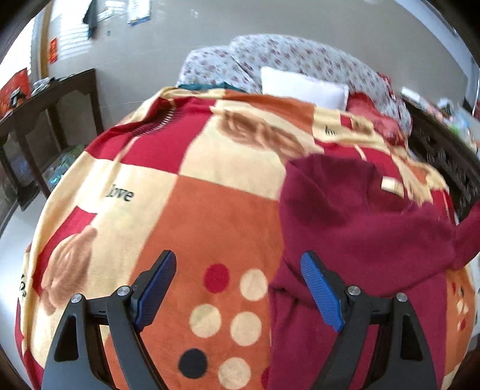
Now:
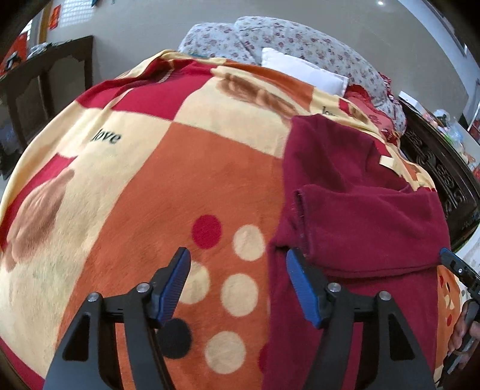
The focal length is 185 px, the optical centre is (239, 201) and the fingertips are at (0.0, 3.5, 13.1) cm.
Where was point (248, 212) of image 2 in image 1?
[252, 257]
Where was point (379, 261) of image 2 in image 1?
[384, 282]
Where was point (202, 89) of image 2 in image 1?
[203, 133]
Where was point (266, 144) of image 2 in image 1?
[267, 188]
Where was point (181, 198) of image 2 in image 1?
[193, 250]
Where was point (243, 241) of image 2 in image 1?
[249, 283]
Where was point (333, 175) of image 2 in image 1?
[331, 212]
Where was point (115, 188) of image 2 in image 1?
[136, 246]
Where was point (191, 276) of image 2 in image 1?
[205, 315]
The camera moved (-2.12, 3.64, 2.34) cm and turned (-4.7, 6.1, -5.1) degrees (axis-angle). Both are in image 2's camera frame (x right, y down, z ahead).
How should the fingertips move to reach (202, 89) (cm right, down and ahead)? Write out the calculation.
Same point in image 1: (203, 133)
Lens distortion: too large to triangulate
Depth by eye ≈ 26.1 cm
Right of the camera ≈ -6.1 cm
Down from the camera ≈ -18.6 cm
Offset = (right, down, depth) - fingertips = (-6.1, -18.6, 26.1) - (0.0, 3.5, 13.1) = (-6.1, -22.1, 13.0) cm
Is that point where the fingertips would close? no
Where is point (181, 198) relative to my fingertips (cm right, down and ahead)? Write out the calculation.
Same point in image 1: (193, 250)
Lens distortion: too large to triangulate
Depth by eye ≈ 17.0 cm
Right of the camera ≈ -5.5 cm
Down from the camera ≈ -0.4 cm
Offset = (right, down, depth) - fingertips = (-5.5, -0.4, 17.0) - (0.0, 3.5, 13.1) = (-5.5, -3.9, 3.9) cm
Is that point where the fingertips would close? no
